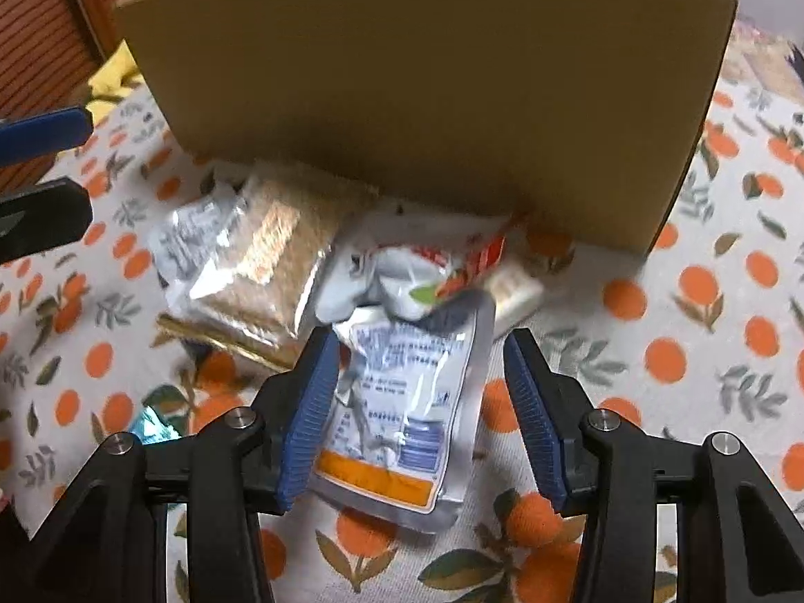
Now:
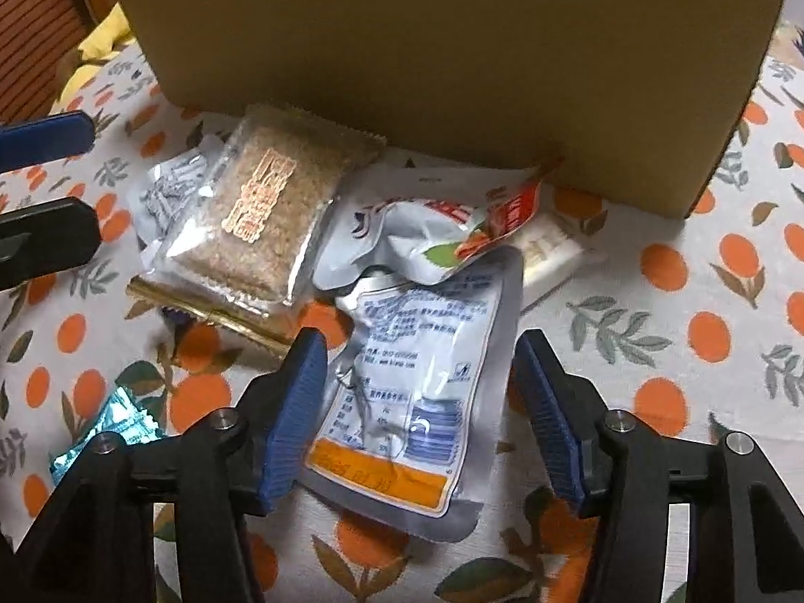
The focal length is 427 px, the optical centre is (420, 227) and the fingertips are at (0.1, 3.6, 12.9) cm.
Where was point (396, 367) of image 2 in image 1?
[389, 393]
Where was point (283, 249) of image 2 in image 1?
[289, 289]
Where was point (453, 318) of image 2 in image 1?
[436, 352]
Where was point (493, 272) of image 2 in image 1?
[468, 311]
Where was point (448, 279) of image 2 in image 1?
[429, 315]
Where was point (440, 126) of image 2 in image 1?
[425, 178]
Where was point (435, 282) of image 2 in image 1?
[419, 317]
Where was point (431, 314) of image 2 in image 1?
[417, 348]
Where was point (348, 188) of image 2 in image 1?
[346, 234]
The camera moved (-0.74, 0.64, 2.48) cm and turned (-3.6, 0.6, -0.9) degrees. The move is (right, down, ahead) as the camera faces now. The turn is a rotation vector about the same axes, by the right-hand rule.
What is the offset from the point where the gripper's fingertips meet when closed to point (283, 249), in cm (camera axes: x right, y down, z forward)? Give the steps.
In image 1: (289, 289)
Lens distortion: too large to triangulate
Estimated depth ≈ 13.9 cm
Right of the camera = (x − centre x) × depth / focal length = (283 − 420) × 13.9 / 427 = -4.5 cm
Down from the camera = (y − centre y) × depth / focal length = (249 − 227) × 13.9 / 427 = 0.7 cm
From the fingertips = (right, down, depth) − fingertips = (-4.5, 0.7, 13.9) − (0.1, 3.6, 12.9) = (-4.6, -2.9, 1.0) cm
Would the fingertips close on that exact spot? no
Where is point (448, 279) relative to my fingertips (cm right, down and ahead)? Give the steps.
In image 1: (429, 315)
Lens distortion: small
With the camera's turn undone = (429, 315) rotated by (3.6, -0.6, 0.9) degrees = (423, 287)
Parallax in x = 423 − 448 = -25 px
Pixels from centre = 423 − 420 = 3 px
Depth = (focal length × move right − pixels from centre × move ahead) / parallax = (427 × (-0.74) − 3 × 2.48) / (-25) = (-315.98 − 7.44) / (-25) = -323.42 / (-25) = 12.9 cm
Right of the camera = (x − centre x) × depth / focal length = (448 − 420) × 12.9 / 427 = 0.8 cm
Down from the camera = (y − centre y) × depth / focal length = (279 − 227) × 12.9 / 427 = 1.6 cm
From the fingertips = (right, down, depth) − fingertips = (0.8, 1.6, 12.9) − (0.1, 3.6, 12.9) = (0.7, -2.0, 0.0) cm
Would the fingertips close on that exact spot? no
